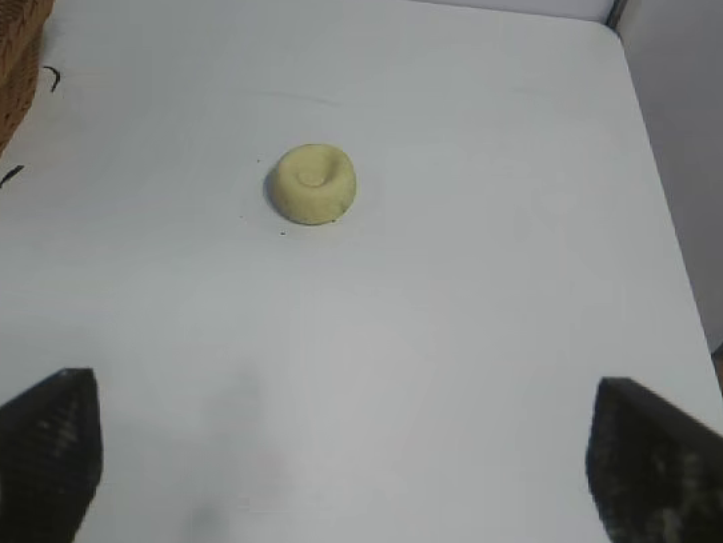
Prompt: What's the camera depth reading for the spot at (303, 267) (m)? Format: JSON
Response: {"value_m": 0.471}

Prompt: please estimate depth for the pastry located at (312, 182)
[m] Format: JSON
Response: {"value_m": 0.484}

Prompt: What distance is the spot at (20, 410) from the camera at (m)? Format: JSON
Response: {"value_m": 0.099}

